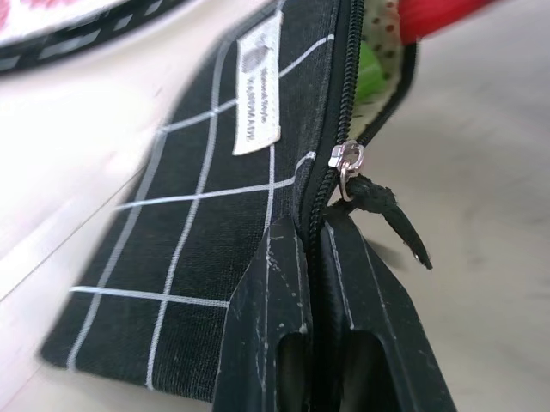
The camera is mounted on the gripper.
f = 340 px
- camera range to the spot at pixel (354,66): 9.3 cm.
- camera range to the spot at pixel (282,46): 14.0 cm.
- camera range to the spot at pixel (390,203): 8.8 cm.
